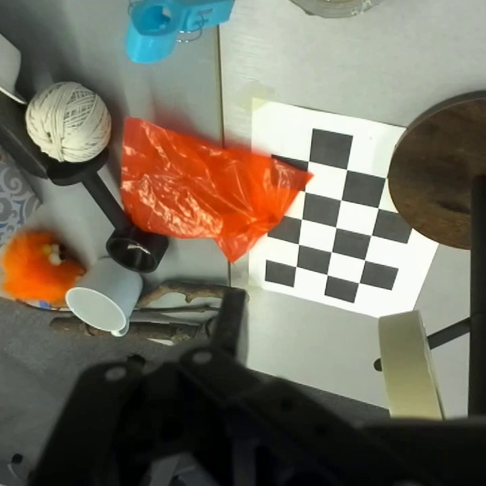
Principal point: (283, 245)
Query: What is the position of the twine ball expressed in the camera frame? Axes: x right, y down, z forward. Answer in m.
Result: [-0.211, -0.129, 0.485]
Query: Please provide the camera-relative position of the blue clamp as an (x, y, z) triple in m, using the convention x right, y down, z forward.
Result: [-0.087, -0.149, 0.352]
